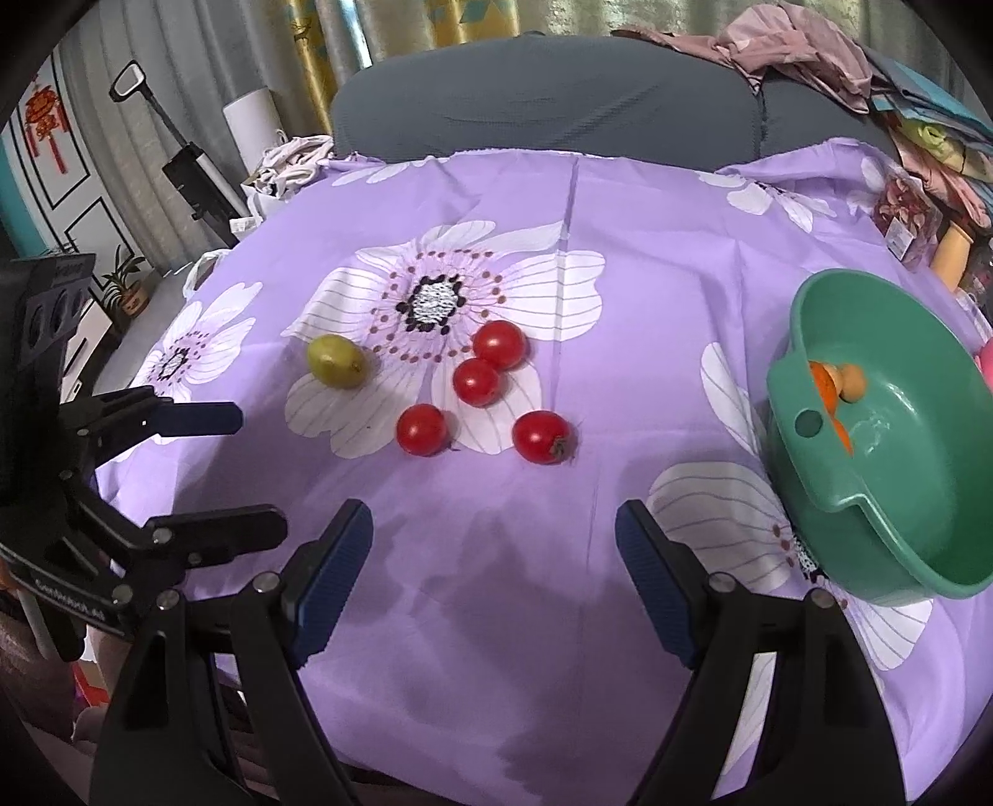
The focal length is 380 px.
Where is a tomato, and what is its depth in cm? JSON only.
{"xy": [543, 438], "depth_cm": 18.3}
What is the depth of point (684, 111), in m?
0.388
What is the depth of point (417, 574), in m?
0.160
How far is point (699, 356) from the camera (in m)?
0.188
